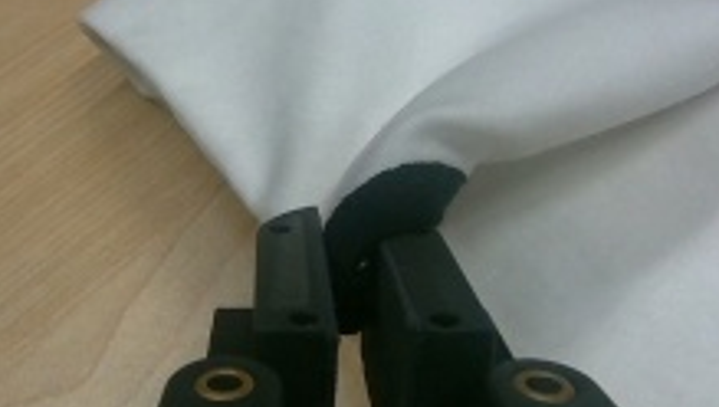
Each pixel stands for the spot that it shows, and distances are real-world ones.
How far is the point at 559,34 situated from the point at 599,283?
1.92 inches

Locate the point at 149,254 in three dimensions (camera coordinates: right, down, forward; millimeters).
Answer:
(-49, 12, 160)

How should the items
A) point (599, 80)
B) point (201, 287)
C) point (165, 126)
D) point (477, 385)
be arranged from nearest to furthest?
point (477, 385) → point (599, 80) → point (201, 287) → point (165, 126)

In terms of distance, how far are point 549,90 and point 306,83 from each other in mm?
46

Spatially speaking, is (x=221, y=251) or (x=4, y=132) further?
(x=4, y=132)

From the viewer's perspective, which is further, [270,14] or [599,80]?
[270,14]

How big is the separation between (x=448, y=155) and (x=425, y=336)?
5.2cm

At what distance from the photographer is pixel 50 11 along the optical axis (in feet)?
0.68

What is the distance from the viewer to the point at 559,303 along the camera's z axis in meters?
0.14

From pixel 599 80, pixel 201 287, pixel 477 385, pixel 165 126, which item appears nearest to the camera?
pixel 477 385

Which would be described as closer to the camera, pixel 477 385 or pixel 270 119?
pixel 477 385

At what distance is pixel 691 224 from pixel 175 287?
108 mm

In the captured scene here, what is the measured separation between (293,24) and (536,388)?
10.6cm

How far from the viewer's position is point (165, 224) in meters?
0.16

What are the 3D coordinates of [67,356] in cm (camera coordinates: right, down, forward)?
(-6.3, 3.3, 14.8)

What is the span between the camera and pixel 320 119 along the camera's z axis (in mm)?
135

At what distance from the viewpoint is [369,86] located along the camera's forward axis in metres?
0.14

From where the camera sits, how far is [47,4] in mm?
210

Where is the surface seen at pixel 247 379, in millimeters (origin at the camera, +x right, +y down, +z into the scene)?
(-11, 17, 68)

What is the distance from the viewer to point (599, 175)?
0.16 m

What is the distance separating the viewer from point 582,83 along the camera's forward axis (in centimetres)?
12.7

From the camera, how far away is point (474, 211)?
151mm

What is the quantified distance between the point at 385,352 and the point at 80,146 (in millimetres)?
125
